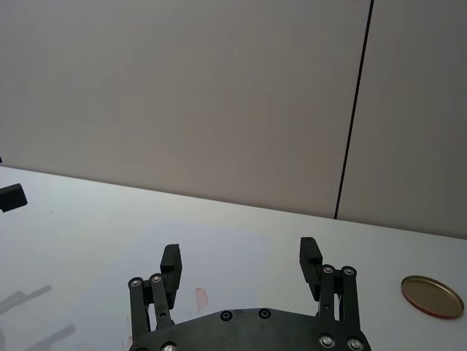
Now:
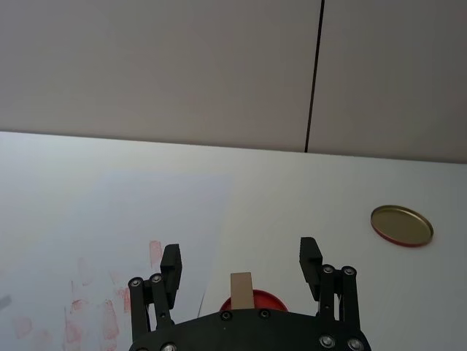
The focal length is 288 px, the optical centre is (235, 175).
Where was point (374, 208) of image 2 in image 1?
[404, 277]
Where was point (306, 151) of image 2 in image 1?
[335, 217]
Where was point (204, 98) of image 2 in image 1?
[247, 163]
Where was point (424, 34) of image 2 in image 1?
[443, 126]
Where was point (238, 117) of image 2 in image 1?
[276, 182]
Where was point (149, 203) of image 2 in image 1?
[194, 253]
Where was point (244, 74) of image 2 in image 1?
[284, 146]
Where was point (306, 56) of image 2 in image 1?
[340, 136]
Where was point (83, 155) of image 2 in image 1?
[136, 203]
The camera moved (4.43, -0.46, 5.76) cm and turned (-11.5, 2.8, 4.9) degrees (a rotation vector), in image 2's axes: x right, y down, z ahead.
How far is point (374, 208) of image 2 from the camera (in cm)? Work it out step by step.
In image 1: (404, 277)
Lens distortion: small
With the camera's turn undone = (404, 277) rotated by (11.5, -2.8, -4.9) degrees = (384, 201)
Shift in x = 384 - 374 = 10 px
Pixels from centre = 384 - 235 = 149 px
Depth = (focal length × move right - pixels from centre × move ahead) / shift = (288 × 4.43 - 149 × 5.76) / 10 = (1275.84 - 858.24) / 10 = 417.6 / 10 = 41.8 cm
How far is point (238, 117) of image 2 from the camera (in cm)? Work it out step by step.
In image 1: (276, 182)
Lens distortion: small
With the camera's turn undone = (276, 182) rotated by (11.5, -2.8, -4.9) degrees = (260, 121)
Shift in x = 260 - 238 = 22 px
Pixels from centre = 260 - 235 = 25 px
Depth = (focal length × move right - pixels from centre × move ahead) / shift = (288 × 4.43 - 25 × 5.76) / 22 = (1275.84 - 144) / 22 = 1131.84 / 22 = 51.4 cm
